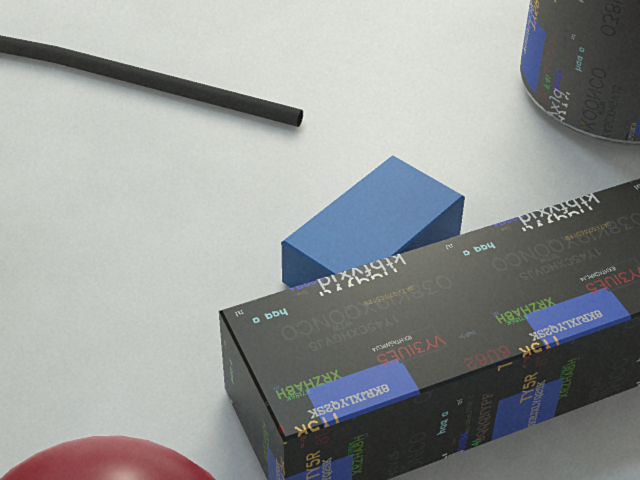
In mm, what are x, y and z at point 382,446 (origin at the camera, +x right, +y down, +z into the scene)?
(16, 52, 303)

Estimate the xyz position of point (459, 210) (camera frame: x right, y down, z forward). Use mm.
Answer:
(43, -9, 368)

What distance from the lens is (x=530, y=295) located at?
1.034ft

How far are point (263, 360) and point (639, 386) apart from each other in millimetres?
113

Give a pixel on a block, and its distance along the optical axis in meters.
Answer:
(373, 223), 0.357 meters

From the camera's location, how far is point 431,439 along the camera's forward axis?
0.311m

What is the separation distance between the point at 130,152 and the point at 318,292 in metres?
0.120

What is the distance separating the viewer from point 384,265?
32.2 cm

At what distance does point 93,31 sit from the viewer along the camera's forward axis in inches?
17.92

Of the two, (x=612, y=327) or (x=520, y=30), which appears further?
(x=520, y=30)

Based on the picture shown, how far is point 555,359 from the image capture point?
12.16 inches

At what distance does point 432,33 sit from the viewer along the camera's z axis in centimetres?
45.6

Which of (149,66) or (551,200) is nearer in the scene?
(551,200)

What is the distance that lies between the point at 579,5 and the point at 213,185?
132 mm

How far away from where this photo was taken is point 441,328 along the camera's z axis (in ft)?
1.007

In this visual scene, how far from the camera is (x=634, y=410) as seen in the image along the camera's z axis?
33.3 cm

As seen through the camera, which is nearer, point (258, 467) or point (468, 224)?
point (258, 467)

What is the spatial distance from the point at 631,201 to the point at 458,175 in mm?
74
